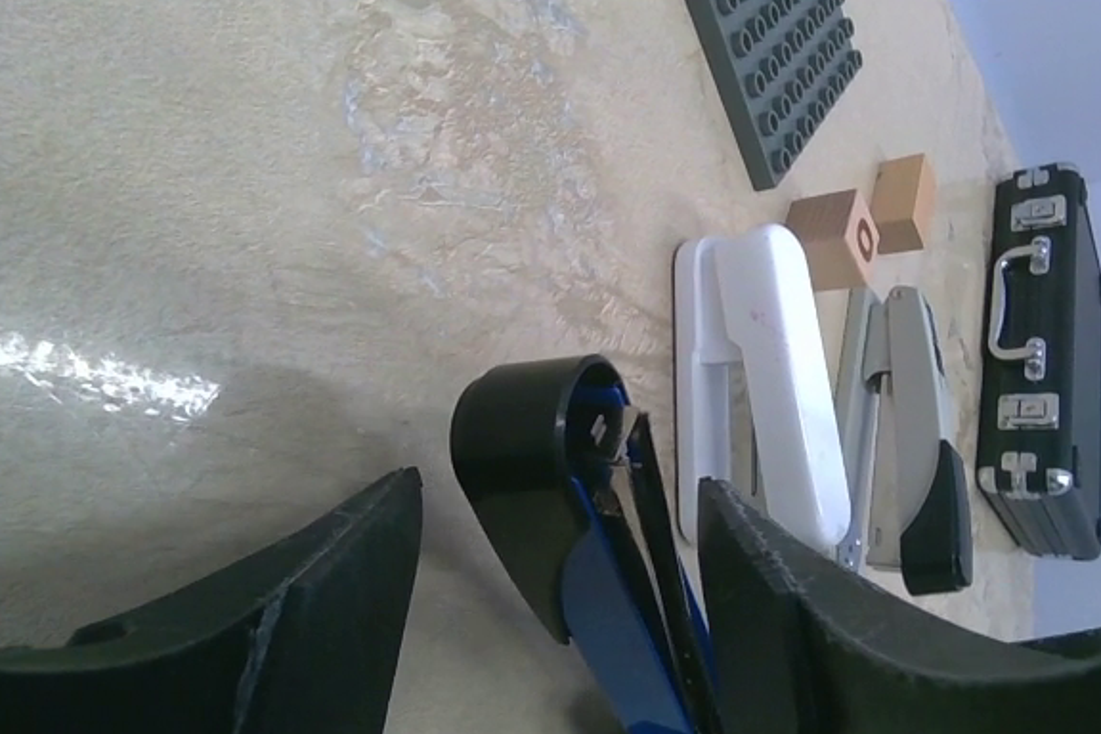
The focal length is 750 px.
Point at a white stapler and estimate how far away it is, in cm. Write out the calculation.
Location: (769, 388)
Edges: (673, 392), (830, 389)
Size in the image = sqrt((830 - 673)^2 + (392 - 389)^2) = 157 px
Physical size: about 5.0 cm
Depth = focal length * physical size / size in the image = 750 * 5.0 / 157 = 23.9 cm
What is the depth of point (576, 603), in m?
0.147
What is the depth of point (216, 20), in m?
0.138
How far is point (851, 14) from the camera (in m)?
0.399
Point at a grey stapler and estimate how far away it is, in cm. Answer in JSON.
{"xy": [912, 427], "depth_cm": 33.7}
